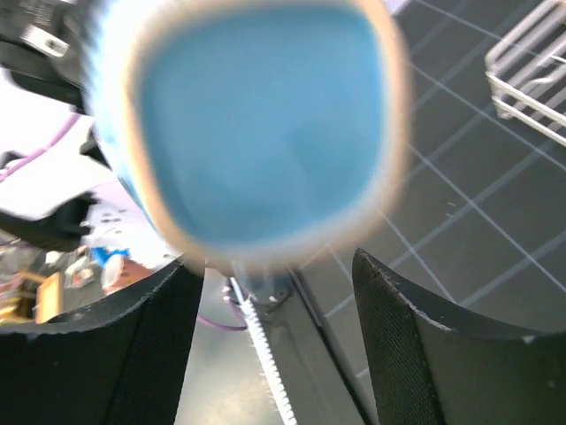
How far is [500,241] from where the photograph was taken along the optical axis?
460 millimetres

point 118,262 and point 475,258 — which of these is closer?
point 475,258

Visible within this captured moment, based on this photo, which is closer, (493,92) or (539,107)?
(539,107)

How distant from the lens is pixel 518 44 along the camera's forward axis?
1.760 feet

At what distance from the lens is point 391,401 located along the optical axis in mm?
95

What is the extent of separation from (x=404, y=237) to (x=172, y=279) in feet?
1.62

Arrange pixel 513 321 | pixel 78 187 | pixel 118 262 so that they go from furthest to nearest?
pixel 118 262 > pixel 513 321 > pixel 78 187

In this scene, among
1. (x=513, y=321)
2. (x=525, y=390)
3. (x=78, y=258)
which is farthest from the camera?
(x=78, y=258)

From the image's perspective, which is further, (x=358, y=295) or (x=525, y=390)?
(x=358, y=295)

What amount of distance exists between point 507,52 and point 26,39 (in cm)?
62.8

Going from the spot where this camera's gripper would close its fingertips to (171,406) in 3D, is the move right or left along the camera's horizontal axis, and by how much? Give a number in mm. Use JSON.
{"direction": "left", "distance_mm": 32}

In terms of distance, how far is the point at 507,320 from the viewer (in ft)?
1.40

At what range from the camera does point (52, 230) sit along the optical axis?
447 mm

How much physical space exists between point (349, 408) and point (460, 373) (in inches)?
20.42

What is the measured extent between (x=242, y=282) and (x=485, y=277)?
1.463 ft

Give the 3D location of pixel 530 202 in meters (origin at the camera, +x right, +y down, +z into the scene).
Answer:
(0.326, -0.013, 0.454)

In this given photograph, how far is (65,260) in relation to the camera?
310.6cm

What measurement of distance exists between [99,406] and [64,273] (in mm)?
3564

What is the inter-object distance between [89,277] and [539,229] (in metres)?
2.95

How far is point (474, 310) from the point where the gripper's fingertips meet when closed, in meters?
0.41

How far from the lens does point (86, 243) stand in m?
0.49

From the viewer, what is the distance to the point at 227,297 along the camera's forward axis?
73.5 centimetres

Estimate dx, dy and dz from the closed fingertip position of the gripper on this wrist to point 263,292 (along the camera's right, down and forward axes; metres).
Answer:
(-0.036, 0.137, 0.519)

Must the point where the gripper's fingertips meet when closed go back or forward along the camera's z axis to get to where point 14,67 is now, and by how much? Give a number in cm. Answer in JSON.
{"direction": "forward", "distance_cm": 8.3}

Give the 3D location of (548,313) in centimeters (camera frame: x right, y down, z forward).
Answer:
(31.1, 12.0, 40.3)

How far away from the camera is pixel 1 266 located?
2698 millimetres

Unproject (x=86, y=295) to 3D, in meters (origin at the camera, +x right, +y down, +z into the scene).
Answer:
(-1.548, 0.648, 2.682)
